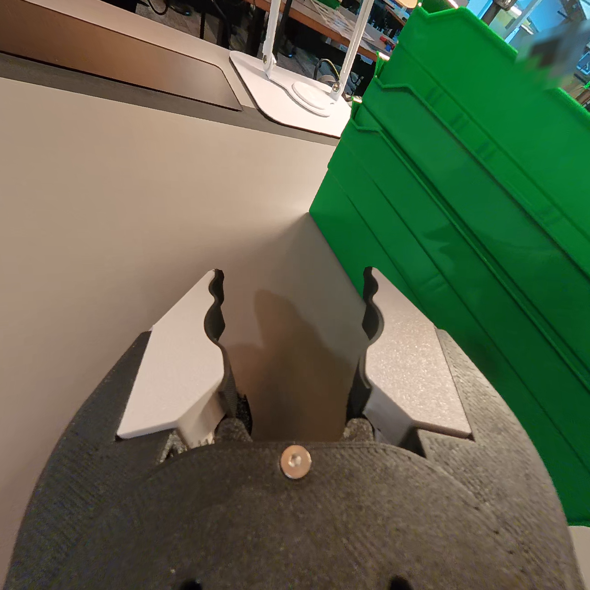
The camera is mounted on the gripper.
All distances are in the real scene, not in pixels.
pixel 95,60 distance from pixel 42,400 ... 30.6 centimeters
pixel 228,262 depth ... 18.8 centimeters
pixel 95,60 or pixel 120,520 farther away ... pixel 95,60
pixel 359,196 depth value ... 19.5 centimeters
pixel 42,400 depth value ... 11.0 centimeters
